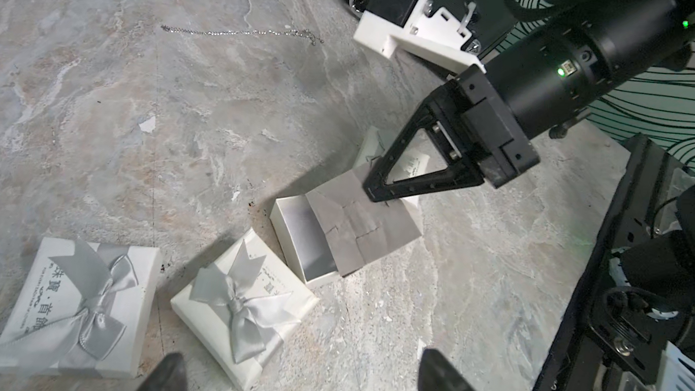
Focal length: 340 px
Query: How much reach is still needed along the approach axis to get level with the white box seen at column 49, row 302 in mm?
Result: 89 millimeters
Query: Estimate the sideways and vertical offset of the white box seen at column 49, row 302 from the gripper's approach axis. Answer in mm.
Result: 154 millimeters left and 74 millimeters down
